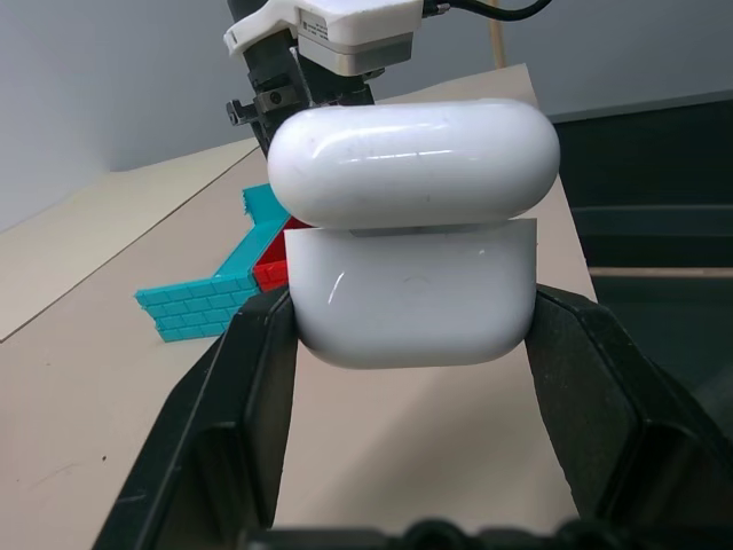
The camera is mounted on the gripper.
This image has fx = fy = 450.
In this photo, of the spot at (377,425) and the white case seen at (412,253), the one closer to the camera is the white case seen at (412,253).
Measured from the camera, the spot at (577,313) is 7.6 cm away.
Measured from the camera, the farther of the spot at (388,403) and the spot at (155,296) is the spot at (155,296).
Seen from the camera, the spot at (300,167) lies at a depth of 7.0 cm.
